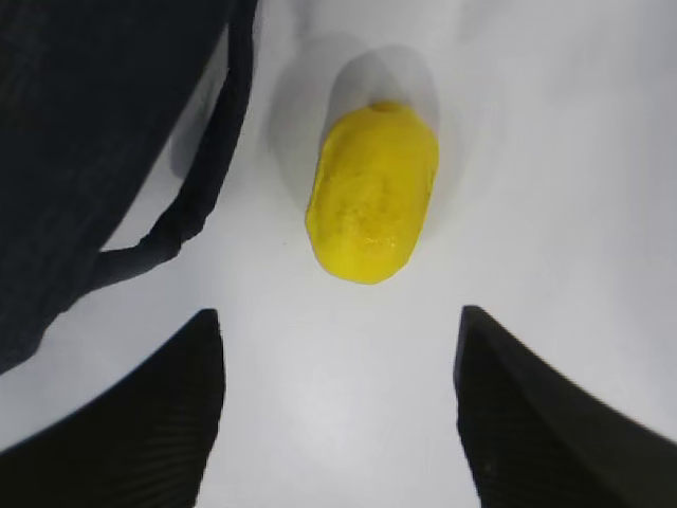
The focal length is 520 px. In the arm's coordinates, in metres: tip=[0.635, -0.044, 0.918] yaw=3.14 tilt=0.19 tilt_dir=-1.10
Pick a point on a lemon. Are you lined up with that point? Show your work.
Lemon: at (373, 191)
Where the gripper would land: (350, 247)
Error right in the picture ≈ 0.009 m
Error up in the picture ≈ 0.022 m
Picture right, in the arm's axes = (cos(yaw), sin(yaw)) = (cos(3.14), sin(3.14)) = (-1.000, 0.002)
Picture up, in the arm's axes = (-sin(yaw), cos(yaw)) = (-0.002, -1.000)
Move = error right · picture right + error up · picture up = 0.009 · (-1.000, 0.002) + 0.022 · (-0.002, -1.000) = (-0.009, -0.022) m
Goal = tip + move = (0.635, -0.044) + (-0.009, -0.022) = (0.626, -0.066) m
Distance to move = √((-0.009)² + (-0.022)²) = 0.024 m
Lined up (within 0.02 m)? 0.024 ≥ 0.02, so no
